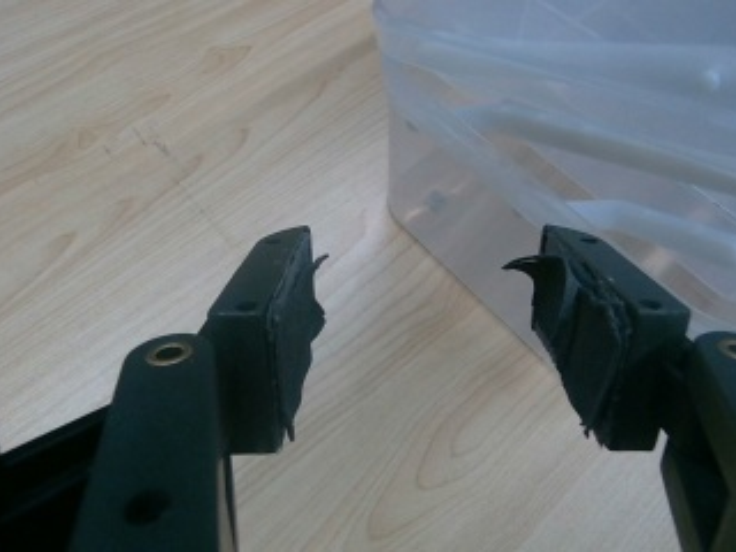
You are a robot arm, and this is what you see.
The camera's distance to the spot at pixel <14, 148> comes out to 31 centimetres.
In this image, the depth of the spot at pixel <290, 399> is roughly 9 centimetres.
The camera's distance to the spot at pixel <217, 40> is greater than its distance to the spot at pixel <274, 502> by 13 centimetres.
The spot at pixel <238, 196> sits 29 centimetres from the camera.
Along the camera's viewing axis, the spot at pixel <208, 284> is 27 centimetres out.
